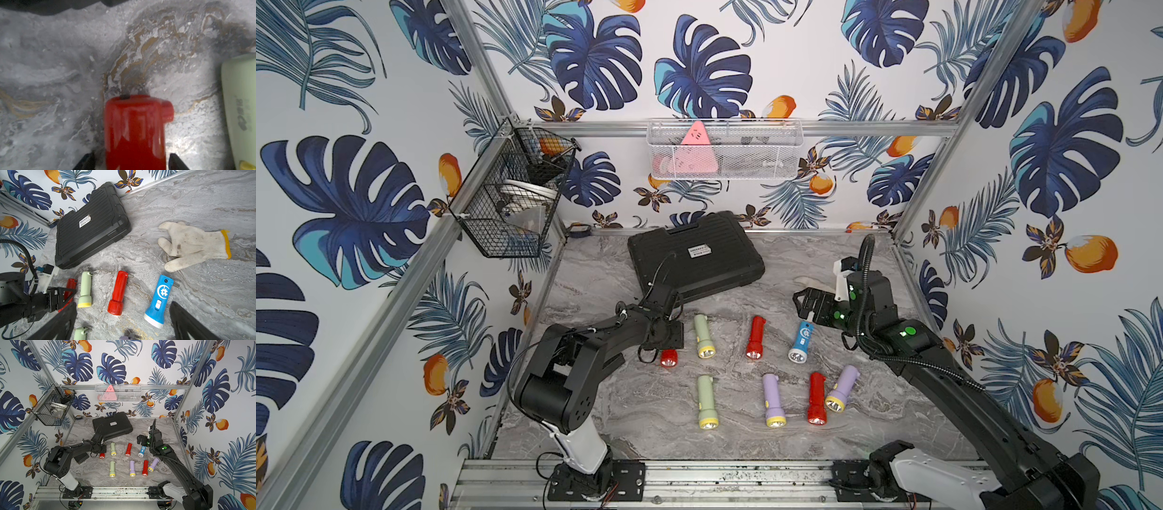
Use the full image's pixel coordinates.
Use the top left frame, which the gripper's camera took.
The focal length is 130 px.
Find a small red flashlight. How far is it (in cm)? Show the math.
Position in the image: (135, 139)
Endpoints: (105, 152), (165, 152)
Size in the image = 165 - 105 = 60 px
Real size ~ 3.4 cm
Depth = focal length * real size / size in the image = 130 * 3.4 / 60 = 7.4 cm
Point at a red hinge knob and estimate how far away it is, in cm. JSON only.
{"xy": [166, 113], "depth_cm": 7.3}
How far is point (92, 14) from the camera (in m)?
0.087
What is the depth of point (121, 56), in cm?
9.2
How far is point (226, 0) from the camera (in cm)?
9.6
